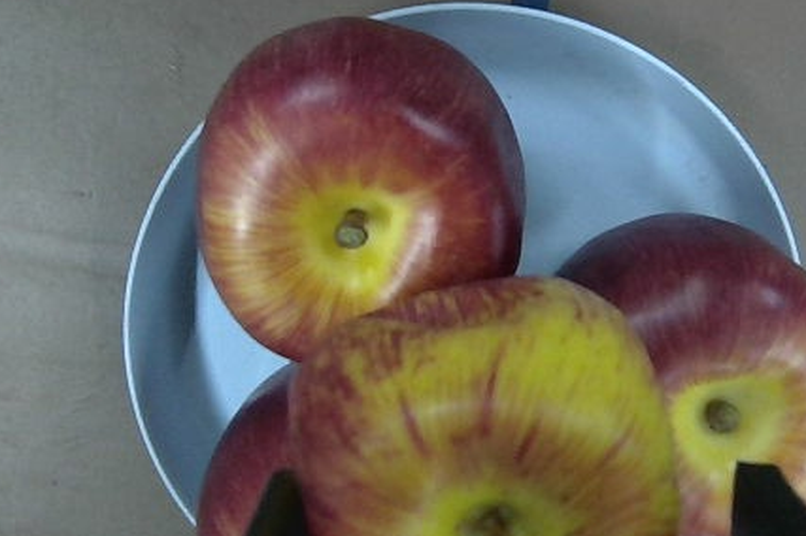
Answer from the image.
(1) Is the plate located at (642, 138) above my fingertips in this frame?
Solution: Yes
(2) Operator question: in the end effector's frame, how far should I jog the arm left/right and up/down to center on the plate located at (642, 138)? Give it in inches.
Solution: Right by 1.5 inches, up by 2.4 inches
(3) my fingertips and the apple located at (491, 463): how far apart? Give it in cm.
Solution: Approx. 3.6 centimeters
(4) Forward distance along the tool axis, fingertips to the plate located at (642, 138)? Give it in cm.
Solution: Approx. 8.5 centimeters
